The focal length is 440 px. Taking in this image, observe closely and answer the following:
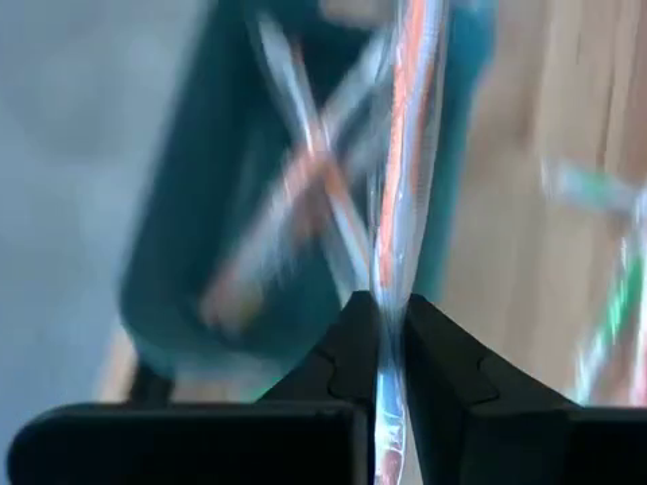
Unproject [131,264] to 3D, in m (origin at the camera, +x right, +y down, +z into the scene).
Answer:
(-0.083, 0.010, 0.193)

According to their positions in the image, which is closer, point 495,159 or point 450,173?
point 450,173

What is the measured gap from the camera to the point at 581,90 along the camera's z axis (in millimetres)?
273

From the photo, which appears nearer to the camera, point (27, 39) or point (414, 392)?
point (414, 392)

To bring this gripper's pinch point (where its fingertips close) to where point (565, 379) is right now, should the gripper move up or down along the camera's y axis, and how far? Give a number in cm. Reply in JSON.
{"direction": "down", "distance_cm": 5.9}

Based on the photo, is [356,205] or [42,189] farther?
[42,189]

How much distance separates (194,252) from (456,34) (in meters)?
0.177

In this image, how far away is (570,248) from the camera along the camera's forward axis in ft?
0.836

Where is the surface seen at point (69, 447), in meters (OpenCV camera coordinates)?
(-0.020, 0.017, 0.036)

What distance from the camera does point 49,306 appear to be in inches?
45.03

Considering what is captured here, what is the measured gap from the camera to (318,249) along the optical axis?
256mm

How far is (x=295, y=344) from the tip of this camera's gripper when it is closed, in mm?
134

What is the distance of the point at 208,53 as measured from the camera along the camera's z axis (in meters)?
0.220

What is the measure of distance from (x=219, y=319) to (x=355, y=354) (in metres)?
0.174

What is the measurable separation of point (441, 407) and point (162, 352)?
14.5cm

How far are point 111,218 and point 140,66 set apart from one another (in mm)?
443

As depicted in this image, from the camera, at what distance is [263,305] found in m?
0.248

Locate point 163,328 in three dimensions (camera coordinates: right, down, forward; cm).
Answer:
(-7.1, 3.8, 19.8)

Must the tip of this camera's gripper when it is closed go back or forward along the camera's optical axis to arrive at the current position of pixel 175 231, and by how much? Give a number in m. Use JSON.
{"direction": "forward", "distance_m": 0.112}

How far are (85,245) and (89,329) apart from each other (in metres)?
0.216

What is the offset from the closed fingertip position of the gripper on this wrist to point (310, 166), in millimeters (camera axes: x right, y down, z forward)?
(-23, -60, 121)

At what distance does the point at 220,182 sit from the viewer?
249 mm

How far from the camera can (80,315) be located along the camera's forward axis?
3.717 ft

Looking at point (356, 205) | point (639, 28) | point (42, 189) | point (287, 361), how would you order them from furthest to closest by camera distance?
point (42, 189) > point (639, 28) > point (356, 205) > point (287, 361)

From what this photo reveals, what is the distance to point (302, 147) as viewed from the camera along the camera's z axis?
23.6cm

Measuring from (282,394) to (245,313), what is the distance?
185 mm

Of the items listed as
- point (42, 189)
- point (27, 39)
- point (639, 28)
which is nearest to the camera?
point (639, 28)
